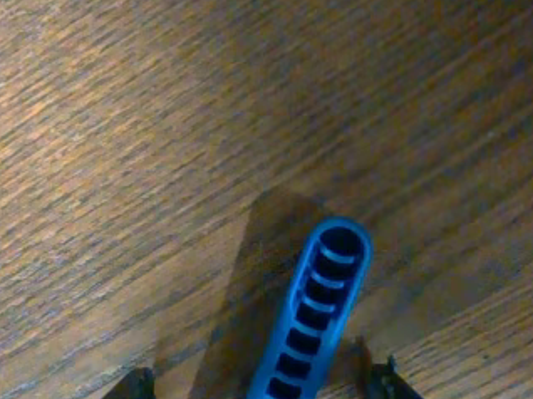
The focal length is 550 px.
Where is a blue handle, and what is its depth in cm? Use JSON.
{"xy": [336, 259], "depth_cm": 9.3}
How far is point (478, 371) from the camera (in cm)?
9.8
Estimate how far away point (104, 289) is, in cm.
10.3
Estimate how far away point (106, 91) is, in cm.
10.2
